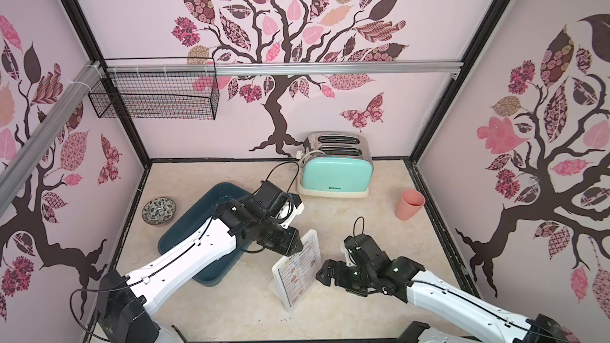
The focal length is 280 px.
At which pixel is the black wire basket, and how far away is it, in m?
(134, 88), 0.964 m
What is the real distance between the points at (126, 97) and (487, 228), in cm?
143.3
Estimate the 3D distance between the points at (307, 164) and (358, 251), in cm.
42.8
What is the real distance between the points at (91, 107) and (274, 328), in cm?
84.6
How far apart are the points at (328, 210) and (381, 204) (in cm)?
21.2
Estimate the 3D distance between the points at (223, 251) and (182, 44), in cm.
71.3
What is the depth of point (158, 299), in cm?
43.3
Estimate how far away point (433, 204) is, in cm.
114.9
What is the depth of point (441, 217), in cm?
110.3
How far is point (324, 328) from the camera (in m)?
0.810
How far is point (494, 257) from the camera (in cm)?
85.6
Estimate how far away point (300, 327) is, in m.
0.812
